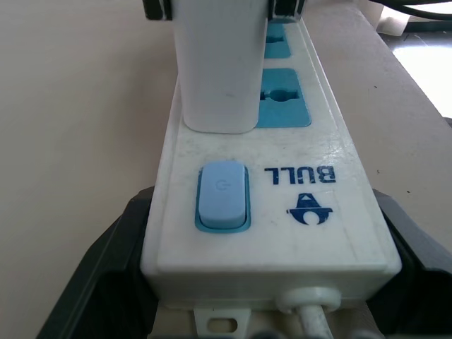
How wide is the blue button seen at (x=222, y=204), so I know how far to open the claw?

The true width of the blue button seen at (x=222, y=204) is 1.1 centimeters.

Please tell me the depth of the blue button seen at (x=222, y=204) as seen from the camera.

The distance between the lens and the blue button seen at (x=222, y=204) is 6.5 centimeters.

